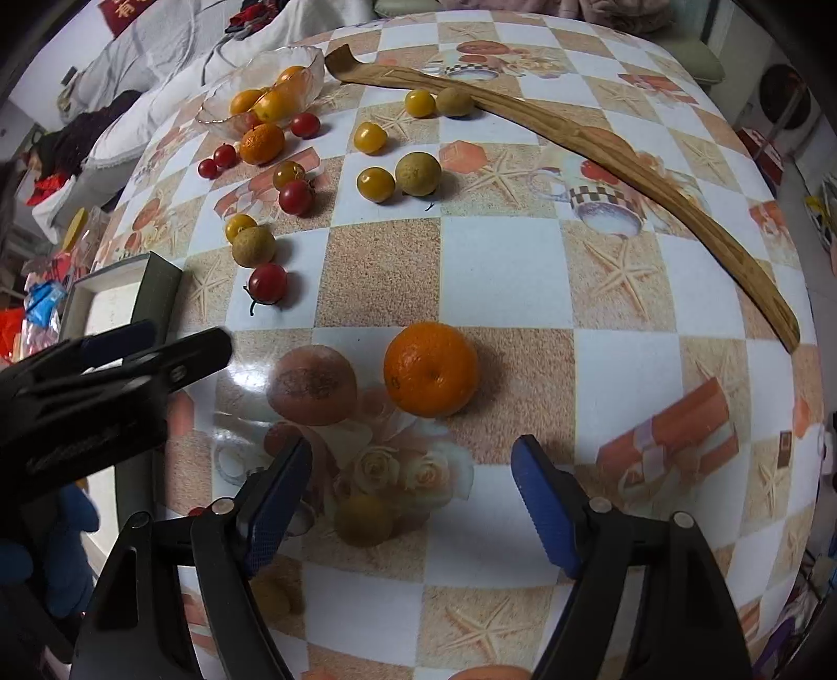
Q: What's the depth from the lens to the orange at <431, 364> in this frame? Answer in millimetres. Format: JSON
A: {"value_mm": 118}
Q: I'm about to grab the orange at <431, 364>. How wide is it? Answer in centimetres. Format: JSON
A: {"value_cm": 3.7}
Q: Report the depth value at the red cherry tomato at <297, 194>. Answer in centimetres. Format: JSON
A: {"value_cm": 16.7}
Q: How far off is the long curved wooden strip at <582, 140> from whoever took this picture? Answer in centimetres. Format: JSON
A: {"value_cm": 15.1}
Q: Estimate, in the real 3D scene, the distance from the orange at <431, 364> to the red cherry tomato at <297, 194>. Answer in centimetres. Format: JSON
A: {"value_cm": 13.5}
